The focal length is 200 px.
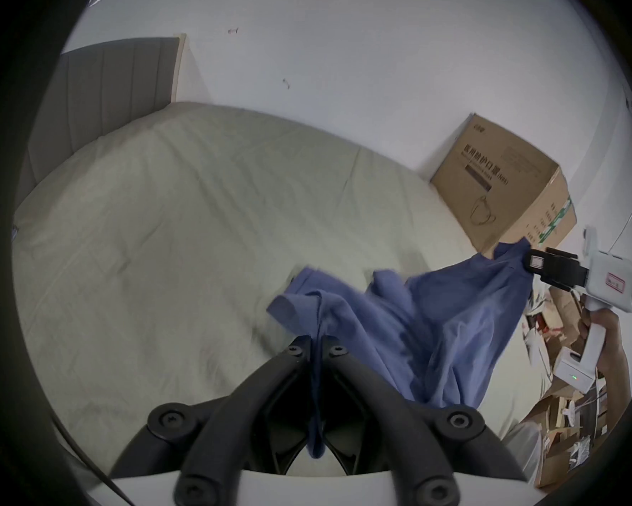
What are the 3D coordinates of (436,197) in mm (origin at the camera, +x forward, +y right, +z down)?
(832, 574, -263)

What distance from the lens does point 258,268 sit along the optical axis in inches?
10.73

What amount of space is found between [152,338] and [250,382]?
192 mm

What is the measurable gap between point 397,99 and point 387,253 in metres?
0.85

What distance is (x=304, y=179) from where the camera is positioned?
0.47 metres

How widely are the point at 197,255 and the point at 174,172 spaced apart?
0.23 metres

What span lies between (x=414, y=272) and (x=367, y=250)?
0.380ft

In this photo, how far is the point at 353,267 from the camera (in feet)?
1.11

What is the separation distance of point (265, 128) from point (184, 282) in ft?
2.11

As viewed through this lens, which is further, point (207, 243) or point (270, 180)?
point (270, 180)

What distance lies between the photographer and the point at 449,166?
0.89 metres

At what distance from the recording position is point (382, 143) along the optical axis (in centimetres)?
91.8

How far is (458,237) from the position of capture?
63.2 cm

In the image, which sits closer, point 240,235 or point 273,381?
point 273,381

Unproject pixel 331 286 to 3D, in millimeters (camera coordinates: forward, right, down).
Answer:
(267, 21, 45)

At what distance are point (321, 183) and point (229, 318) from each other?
381 mm

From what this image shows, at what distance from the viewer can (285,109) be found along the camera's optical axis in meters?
0.81

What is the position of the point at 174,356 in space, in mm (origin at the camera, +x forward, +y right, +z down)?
(163, -150, 111)

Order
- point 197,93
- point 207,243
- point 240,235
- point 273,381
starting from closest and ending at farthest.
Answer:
point 273,381 → point 207,243 → point 240,235 → point 197,93

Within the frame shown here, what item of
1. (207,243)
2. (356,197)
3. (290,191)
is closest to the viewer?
(207,243)

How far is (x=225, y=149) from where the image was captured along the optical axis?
44.8 centimetres

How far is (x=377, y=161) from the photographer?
0.81 metres
